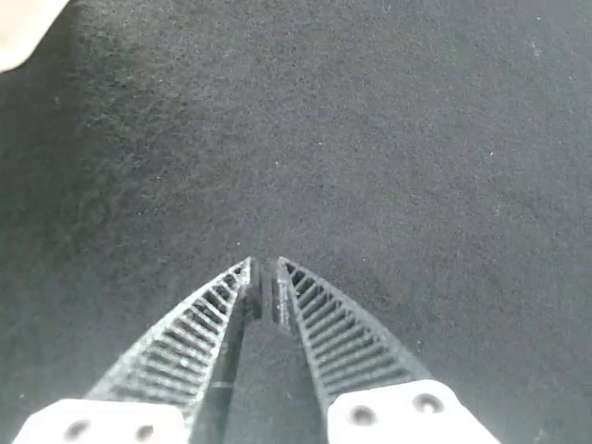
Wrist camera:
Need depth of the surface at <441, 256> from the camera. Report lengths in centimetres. 19.8 centimetres
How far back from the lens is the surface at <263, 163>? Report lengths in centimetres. 19.4 centimetres
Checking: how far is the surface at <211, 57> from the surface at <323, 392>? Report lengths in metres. 0.172 metres
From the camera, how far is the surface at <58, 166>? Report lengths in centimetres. 17.3 centimetres
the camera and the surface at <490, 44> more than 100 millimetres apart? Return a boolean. true
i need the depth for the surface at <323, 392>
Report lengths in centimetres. 8.4 centimetres
